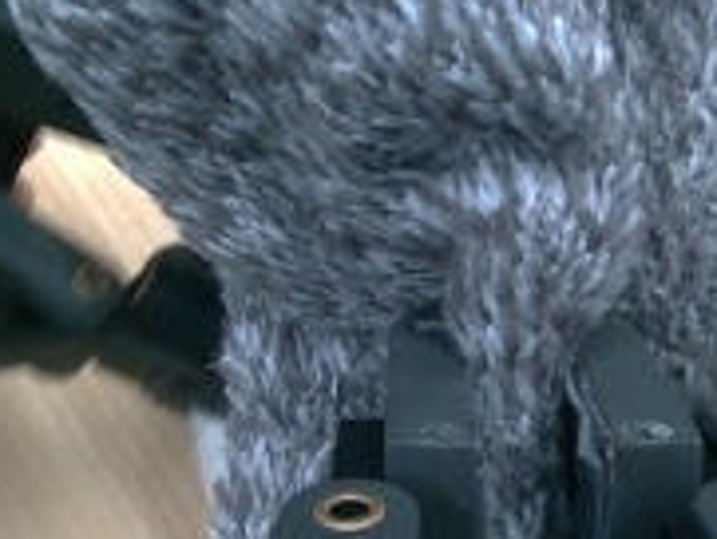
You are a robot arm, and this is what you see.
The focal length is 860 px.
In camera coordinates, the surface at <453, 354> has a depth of 0.09m.
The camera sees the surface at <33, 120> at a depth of 0.17m.
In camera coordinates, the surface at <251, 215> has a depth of 0.10m.
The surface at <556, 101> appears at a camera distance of 0.09m.
